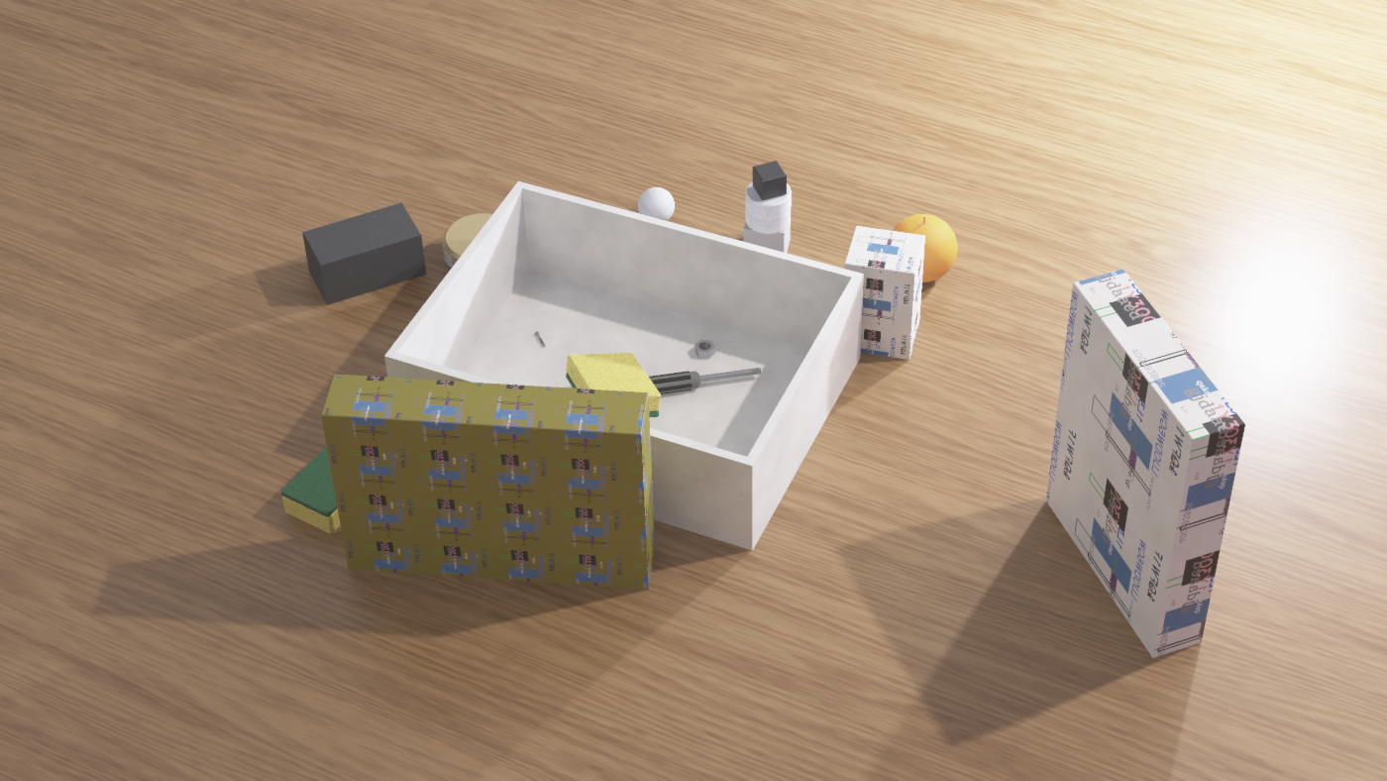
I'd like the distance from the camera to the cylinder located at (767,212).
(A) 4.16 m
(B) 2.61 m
B
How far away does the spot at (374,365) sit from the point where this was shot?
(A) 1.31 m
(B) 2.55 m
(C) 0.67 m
B
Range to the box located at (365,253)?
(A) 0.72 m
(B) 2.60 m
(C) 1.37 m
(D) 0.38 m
B
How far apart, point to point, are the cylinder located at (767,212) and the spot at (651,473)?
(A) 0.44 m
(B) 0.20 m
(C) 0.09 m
A
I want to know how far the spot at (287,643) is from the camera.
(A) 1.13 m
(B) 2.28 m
B
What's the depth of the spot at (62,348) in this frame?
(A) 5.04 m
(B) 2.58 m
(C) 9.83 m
B
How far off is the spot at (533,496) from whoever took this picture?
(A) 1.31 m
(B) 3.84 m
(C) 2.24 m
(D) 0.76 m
C
